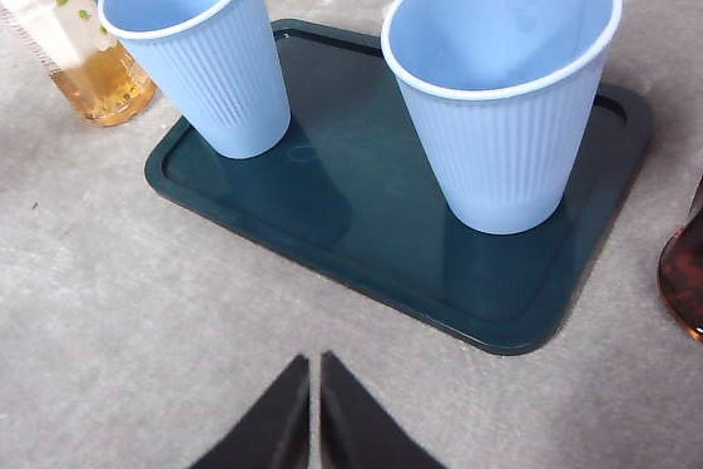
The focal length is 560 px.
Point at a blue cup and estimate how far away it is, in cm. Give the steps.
Location: (183, 5)
Opposite edges: (141, 62), (271, 32)
Size in pixels = √((271 - 141)² + (62 - 32)²) = 133 px
True size ≈ 6.9 cm
Depth = focal length × true size / size in pixels = 560 × 6.9 / 133 = 29.1 cm
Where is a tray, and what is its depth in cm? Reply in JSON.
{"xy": [345, 200], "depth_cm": 31.6}
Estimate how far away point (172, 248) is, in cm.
33.8
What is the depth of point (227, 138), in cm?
33.5
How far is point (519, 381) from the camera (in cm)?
24.4
